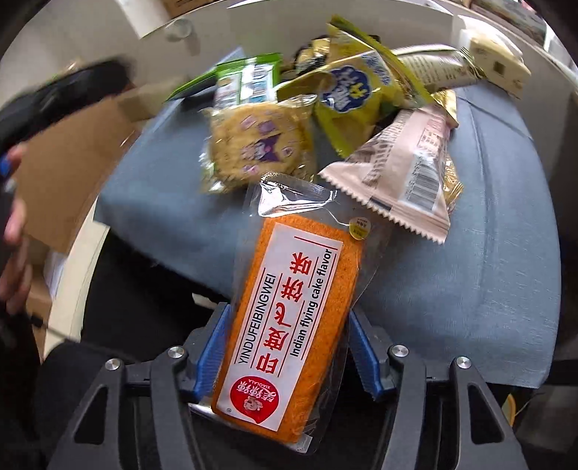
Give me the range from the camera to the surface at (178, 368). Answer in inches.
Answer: Estimated at 2.5 inches.
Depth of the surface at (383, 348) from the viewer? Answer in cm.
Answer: I'd estimate 7.4 centimetres.
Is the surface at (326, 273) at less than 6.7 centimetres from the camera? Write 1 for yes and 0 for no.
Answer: 0
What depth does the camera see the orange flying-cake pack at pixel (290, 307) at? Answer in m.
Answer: Looks like 0.101 metres.
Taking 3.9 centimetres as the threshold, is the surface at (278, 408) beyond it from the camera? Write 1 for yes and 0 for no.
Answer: 1
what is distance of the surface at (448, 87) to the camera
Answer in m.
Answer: I'd estimate 0.149 metres.
